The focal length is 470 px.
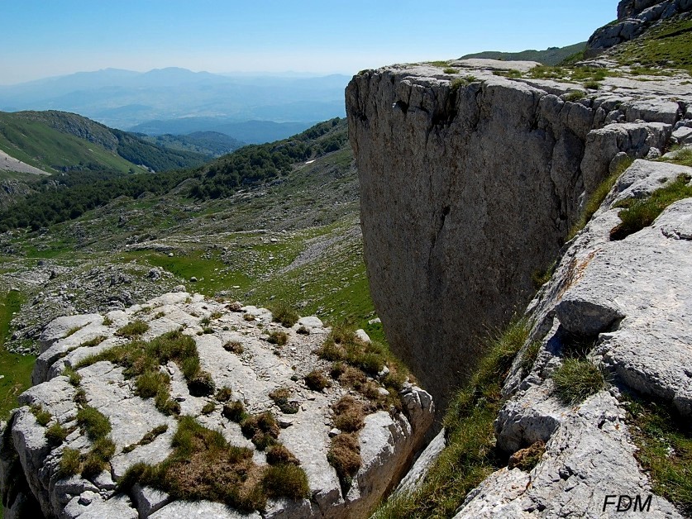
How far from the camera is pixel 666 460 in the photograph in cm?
557

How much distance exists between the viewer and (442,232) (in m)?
22.4

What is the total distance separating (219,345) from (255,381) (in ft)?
7.62

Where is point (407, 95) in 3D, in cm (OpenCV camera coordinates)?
(298, -803, 2328)

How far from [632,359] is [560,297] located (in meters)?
2.56

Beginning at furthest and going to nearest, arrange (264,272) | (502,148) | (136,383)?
(264,272) → (502,148) → (136,383)

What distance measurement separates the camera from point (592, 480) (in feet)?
18.3

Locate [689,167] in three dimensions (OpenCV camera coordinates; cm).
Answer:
(892, -240, 1264)

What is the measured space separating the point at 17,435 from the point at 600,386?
1312cm

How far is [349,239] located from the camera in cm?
7969

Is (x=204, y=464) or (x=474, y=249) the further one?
(x=474, y=249)

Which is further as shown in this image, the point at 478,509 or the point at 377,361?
the point at 377,361

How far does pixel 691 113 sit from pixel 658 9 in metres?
40.7

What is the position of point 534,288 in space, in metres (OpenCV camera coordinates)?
(6.92, 1.08, 17.65)

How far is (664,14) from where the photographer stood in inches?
1793

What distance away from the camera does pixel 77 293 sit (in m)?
72.5

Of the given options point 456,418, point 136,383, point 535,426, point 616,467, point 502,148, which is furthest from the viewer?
point 502,148

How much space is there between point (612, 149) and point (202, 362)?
46.3 feet

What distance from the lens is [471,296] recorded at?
2083cm

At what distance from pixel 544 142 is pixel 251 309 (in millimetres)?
12389

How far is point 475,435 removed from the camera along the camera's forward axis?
26.2ft

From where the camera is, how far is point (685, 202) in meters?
10.7

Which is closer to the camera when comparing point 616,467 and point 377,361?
point 616,467
